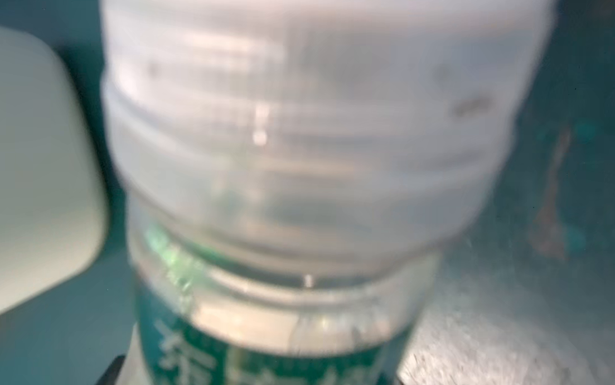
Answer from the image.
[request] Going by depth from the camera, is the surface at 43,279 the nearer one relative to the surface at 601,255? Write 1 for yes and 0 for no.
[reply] 0
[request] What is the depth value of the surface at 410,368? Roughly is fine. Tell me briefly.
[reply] From the lens, the surface at 410,368 is about 9 in away.
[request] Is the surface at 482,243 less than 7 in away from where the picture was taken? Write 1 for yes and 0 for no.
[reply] 0
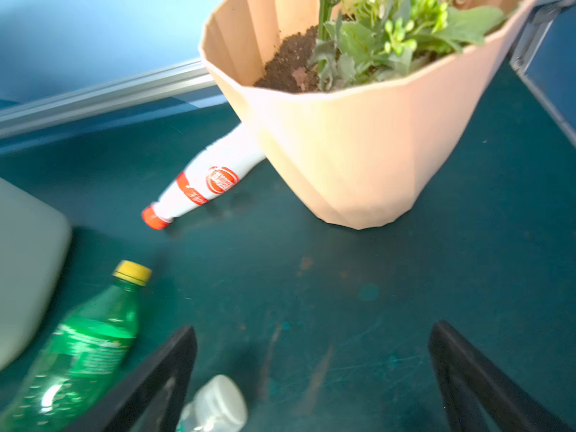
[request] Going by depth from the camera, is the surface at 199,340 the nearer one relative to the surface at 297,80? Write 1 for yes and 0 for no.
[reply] 0
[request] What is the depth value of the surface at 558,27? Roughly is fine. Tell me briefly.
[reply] From the lens, the surface at 558,27 is about 10 in away.
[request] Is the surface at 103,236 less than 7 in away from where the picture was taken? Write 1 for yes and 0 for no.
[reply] 0
